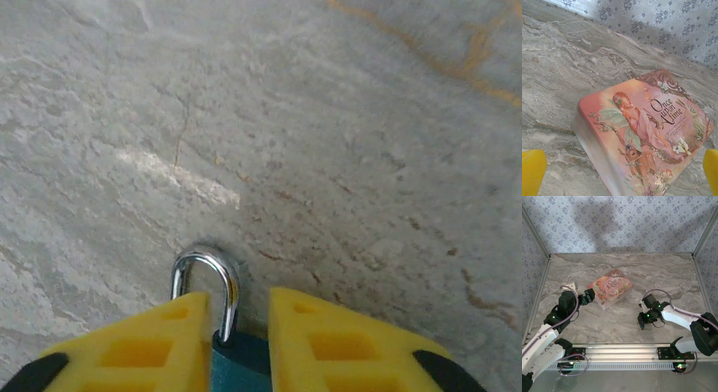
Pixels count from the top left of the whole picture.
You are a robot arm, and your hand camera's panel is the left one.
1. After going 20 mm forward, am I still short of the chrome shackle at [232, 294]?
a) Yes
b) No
b
